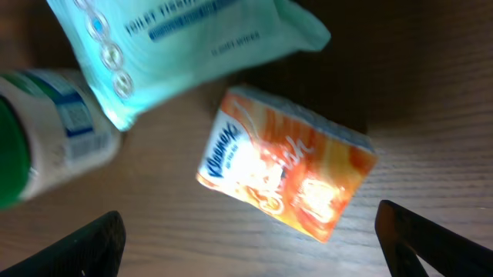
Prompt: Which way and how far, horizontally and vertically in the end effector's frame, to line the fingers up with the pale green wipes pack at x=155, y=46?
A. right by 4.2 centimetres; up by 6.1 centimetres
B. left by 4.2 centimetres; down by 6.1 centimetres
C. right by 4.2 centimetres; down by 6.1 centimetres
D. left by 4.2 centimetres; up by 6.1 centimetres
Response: D

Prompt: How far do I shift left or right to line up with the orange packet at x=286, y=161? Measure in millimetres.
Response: right by 19 millimetres

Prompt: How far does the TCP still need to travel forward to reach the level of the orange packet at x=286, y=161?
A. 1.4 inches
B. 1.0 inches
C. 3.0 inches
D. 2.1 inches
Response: B

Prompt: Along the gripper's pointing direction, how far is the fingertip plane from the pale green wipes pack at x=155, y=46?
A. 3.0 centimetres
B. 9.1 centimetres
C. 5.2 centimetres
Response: C

